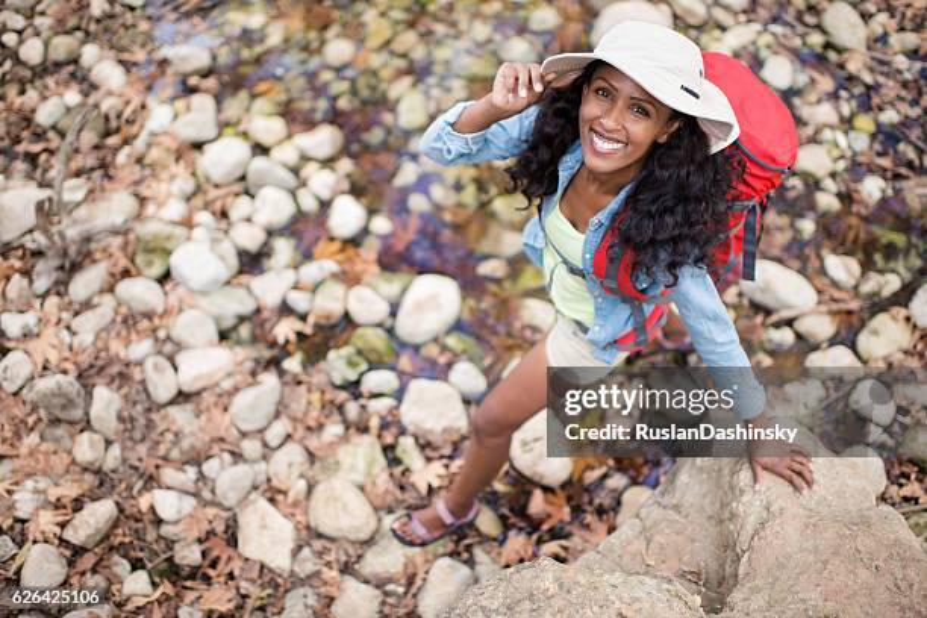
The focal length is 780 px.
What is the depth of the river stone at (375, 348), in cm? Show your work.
Opposite edges: (348, 343), (393, 343)
True span ≈ 23.0 cm
Apparent span = 393 − 348 = 45 px
Distance from the camera = focal length × true span ÷ apparent span = 780 × 23.0 ÷ 45 = 398.7 cm
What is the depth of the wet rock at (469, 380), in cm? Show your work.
Opposite edges: (453, 364), (482, 396)
True span ≈ 22.1 cm
Apparent span = √((482 − 453)² + (396 − 364)²) = 43 px
Distance from the camera = focal length × true span ÷ apparent span = 780 × 22.1 ÷ 43 = 400.9 cm
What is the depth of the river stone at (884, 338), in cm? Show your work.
Opposite edges: (855, 337), (913, 337)
True span ≈ 29.5 cm
Apparent span = 913 − 855 = 58 px
Distance from the camera = focal length × true span ÷ apparent span = 780 × 29.5 ÷ 58 = 396.7 cm
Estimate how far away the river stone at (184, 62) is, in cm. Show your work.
Opposite edges: (164, 56), (212, 56)
True span ≈ 29.0 cm
Apparent span = 212 − 164 = 48 px
Distance from the camera = focal length × true span ÷ apparent span = 780 × 29.0 ÷ 48 = 471.2 cm
